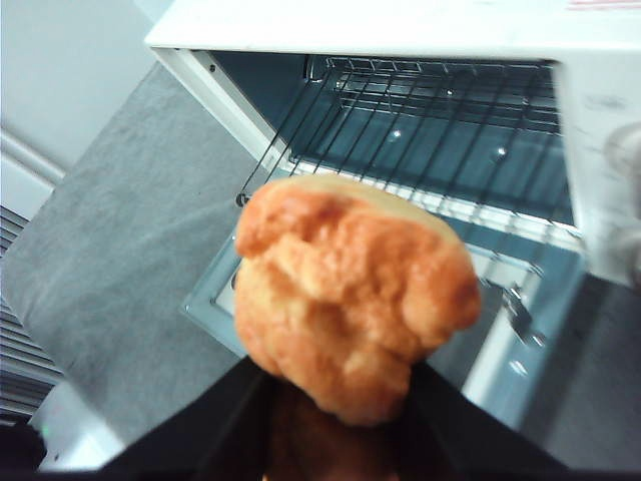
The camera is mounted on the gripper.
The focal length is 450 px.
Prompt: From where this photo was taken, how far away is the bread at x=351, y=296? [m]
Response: 0.082 metres

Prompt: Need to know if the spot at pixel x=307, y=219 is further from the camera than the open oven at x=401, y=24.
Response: nope

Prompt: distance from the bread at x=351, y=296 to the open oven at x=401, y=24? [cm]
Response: 15.4 centimetres

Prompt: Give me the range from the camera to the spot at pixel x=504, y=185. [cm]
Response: 34.3 centimetres

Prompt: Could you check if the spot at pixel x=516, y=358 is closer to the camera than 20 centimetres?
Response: nope

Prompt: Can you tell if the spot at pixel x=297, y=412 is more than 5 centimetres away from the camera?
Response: yep

